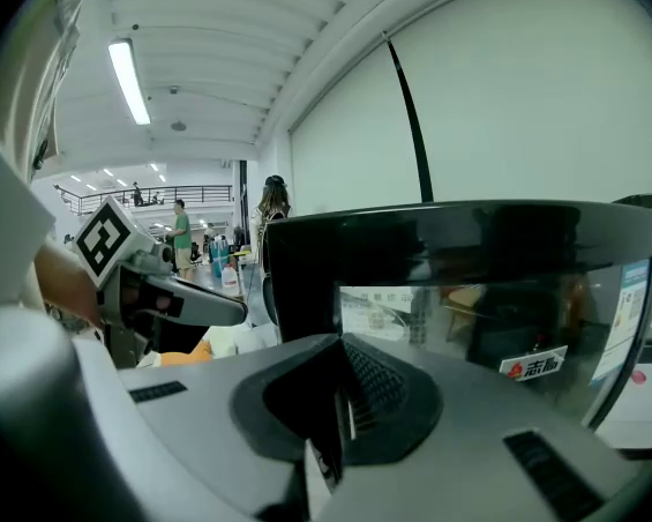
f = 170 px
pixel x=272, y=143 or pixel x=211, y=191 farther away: pixel x=211, y=191
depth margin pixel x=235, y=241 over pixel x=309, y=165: 12 feet
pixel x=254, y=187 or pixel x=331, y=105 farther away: pixel x=254, y=187
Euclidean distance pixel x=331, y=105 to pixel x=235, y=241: 17 feet
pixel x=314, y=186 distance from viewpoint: 6 feet
